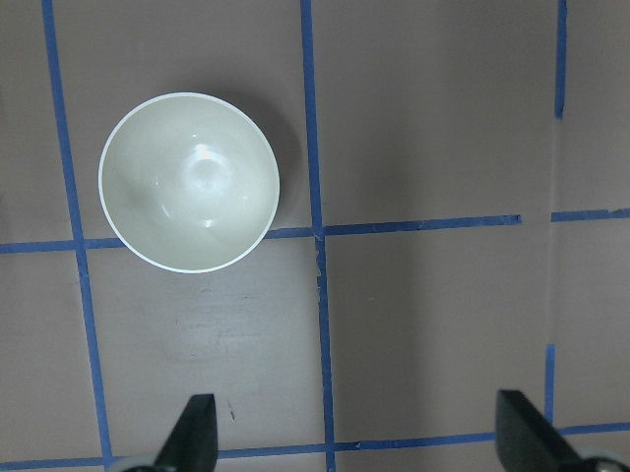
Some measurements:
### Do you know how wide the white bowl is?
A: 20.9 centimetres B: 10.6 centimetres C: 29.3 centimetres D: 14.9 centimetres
D

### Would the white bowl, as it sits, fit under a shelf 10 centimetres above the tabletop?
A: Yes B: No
A

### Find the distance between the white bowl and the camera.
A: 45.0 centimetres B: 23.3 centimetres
A

